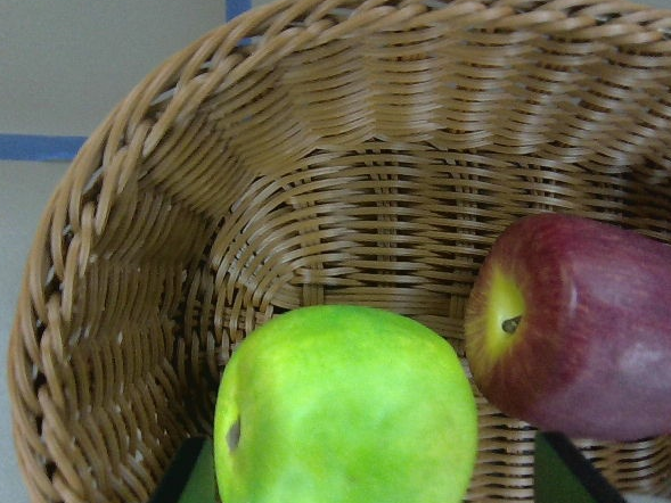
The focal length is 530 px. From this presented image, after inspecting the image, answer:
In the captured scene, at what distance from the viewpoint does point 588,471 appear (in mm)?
121

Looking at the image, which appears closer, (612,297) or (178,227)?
(612,297)

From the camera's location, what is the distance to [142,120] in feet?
0.47

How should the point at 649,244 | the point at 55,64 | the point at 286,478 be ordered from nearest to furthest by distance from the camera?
1. the point at 286,478
2. the point at 649,244
3. the point at 55,64

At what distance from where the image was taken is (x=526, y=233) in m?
0.18

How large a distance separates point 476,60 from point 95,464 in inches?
6.83

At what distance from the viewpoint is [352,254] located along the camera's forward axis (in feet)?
0.69

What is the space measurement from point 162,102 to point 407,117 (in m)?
0.09

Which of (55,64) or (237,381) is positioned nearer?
(237,381)

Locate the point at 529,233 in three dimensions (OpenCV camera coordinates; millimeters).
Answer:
(65, -6, 178)

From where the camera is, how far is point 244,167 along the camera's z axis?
18.8cm

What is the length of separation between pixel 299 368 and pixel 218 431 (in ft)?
0.11

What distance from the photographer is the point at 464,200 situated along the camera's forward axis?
0.706 feet

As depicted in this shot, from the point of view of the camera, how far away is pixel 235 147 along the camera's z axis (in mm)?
173

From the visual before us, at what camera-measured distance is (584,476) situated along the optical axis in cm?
11.9

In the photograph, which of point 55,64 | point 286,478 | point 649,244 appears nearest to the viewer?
point 286,478

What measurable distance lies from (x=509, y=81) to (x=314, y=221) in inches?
3.33

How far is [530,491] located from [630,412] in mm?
89

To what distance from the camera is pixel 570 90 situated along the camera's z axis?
184 mm

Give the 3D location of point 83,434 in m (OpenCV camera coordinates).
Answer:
(-0.075, 0.054, 0.155)

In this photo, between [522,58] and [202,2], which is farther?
[202,2]

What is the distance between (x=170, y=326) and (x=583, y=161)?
0.587 ft

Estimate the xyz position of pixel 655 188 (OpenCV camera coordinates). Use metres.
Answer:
(0.138, -0.027, 0.229)
